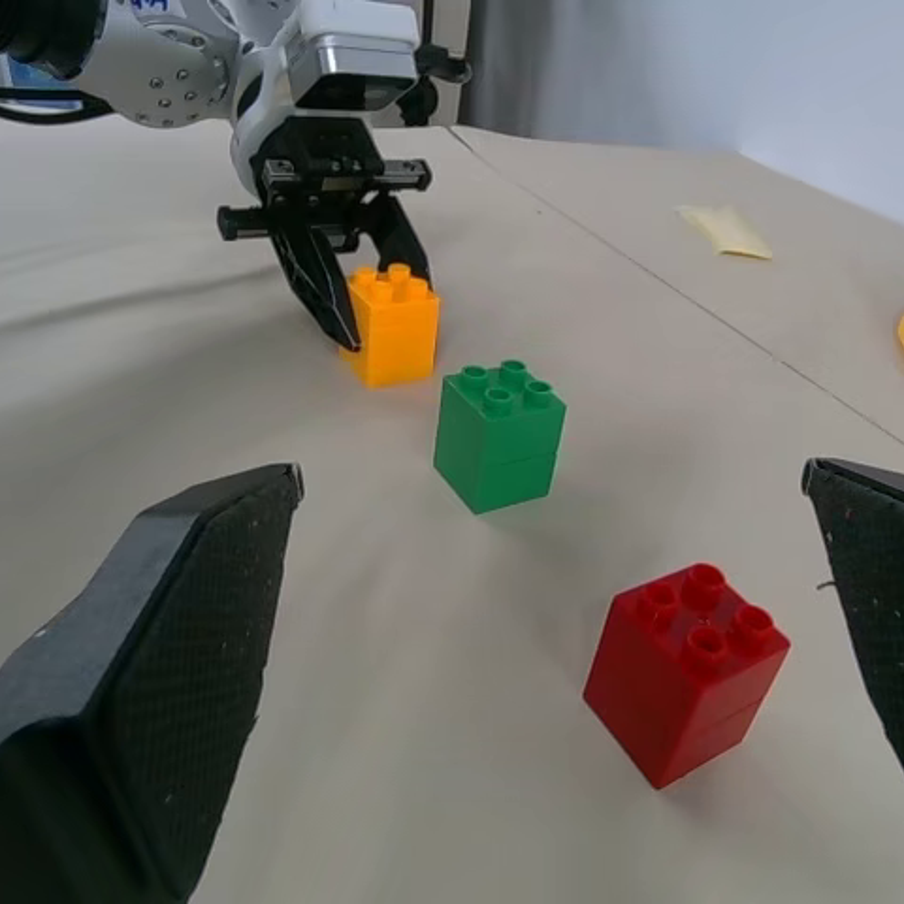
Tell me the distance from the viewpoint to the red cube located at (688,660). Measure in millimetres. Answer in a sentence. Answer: Measured from the camera, the red cube located at (688,660) is 165 mm away.
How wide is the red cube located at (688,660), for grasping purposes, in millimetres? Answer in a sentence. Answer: The red cube located at (688,660) has a width of 48 mm.
